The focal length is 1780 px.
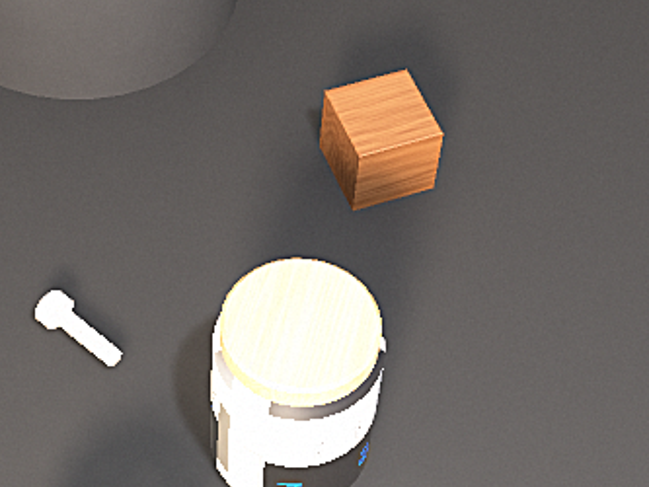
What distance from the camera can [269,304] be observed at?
32.18 inches

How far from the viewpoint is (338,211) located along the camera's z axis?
99.3 cm

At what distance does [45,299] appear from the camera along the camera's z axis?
923mm

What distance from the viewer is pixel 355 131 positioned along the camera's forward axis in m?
0.963

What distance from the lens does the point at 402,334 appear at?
94.7 cm

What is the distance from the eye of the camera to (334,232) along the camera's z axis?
98.4cm

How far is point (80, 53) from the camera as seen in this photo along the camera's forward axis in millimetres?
995

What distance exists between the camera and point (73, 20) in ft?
3.190

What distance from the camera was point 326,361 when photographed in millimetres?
801
